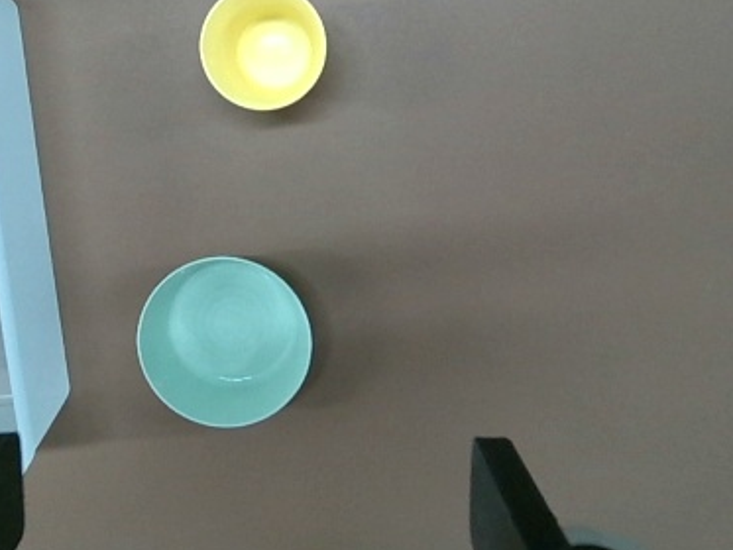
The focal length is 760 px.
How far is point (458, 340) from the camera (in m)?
0.554
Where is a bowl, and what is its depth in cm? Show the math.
Pixel: (225, 340)
Endpoints: (225, 258), (225, 427)
Apparent size = 427 − 258 = 169 px
Physical size ≈ 11.7 cm
Distance = focal length × physical size ÷ apparent size = 760 × 11.7 ÷ 169 = 52.6 cm
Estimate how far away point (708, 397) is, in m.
0.550
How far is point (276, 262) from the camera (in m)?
0.555
